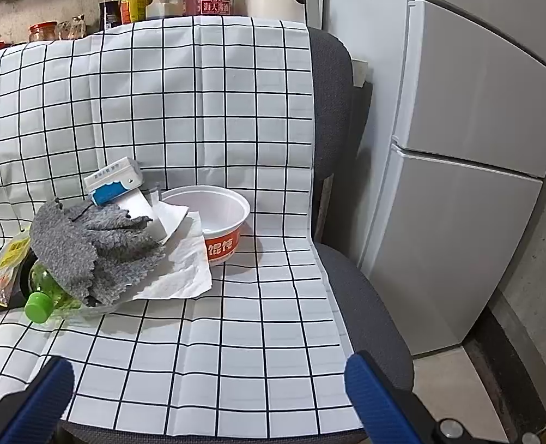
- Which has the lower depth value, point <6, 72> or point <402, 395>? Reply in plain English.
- When point <6, 72> and point <402, 395> are compared by distance to the camera, the closer is point <402, 395>.
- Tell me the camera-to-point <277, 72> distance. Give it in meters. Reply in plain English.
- Point <277, 72> has a depth from the camera of 0.484 metres.
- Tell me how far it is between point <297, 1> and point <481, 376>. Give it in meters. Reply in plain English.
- The straight-line distance between point <297, 1> and point <481, 376> is 1.155 metres.
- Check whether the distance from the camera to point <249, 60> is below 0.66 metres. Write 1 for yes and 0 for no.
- 1
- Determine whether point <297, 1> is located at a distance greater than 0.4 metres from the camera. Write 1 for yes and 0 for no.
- 1
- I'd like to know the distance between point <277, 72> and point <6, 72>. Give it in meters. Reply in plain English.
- In the real scene, point <277, 72> and point <6, 72> are separated by 0.435 metres, point to point.
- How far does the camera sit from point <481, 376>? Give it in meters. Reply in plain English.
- Point <481, 376> is at a depth of 0.851 metres.
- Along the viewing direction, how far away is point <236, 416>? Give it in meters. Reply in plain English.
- The depth of point <236, 416> is 0.265 metres.
